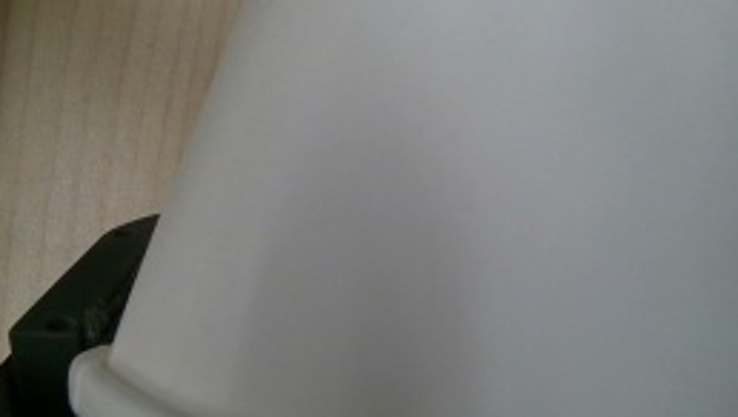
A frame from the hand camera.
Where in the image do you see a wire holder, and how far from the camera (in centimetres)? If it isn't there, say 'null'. null
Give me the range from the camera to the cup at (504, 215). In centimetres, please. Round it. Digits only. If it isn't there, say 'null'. 5
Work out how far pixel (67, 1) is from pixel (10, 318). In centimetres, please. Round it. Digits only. 8
